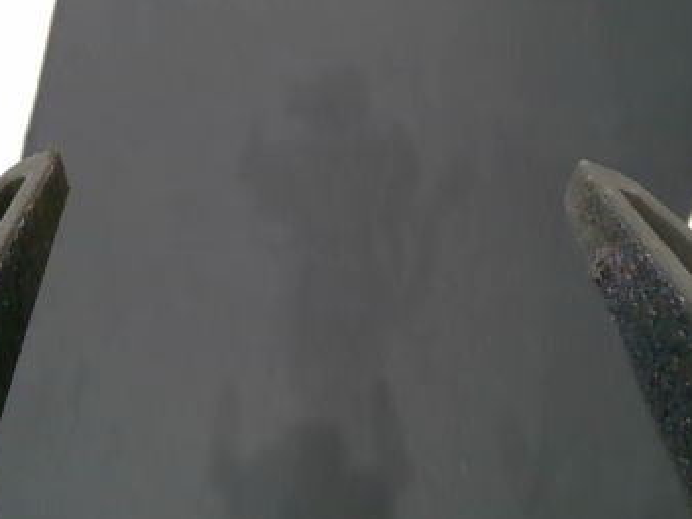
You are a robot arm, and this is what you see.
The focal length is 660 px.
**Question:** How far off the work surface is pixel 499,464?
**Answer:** It's 0 cm up.

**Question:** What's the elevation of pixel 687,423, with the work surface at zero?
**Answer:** It's 39 cm up.

